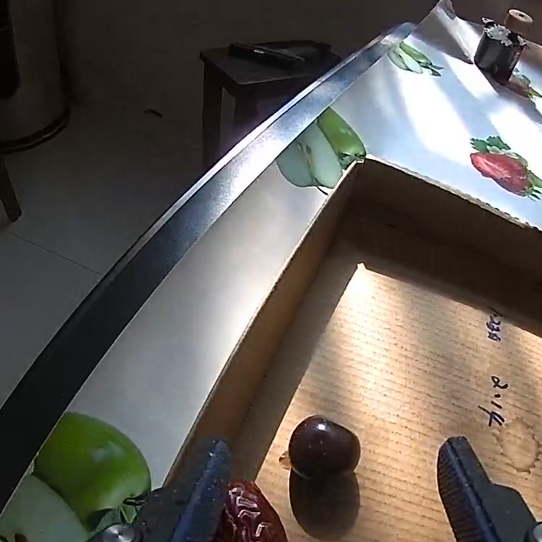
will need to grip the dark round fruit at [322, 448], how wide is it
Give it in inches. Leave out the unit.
1.0

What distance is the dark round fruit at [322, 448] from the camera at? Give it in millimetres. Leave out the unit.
158

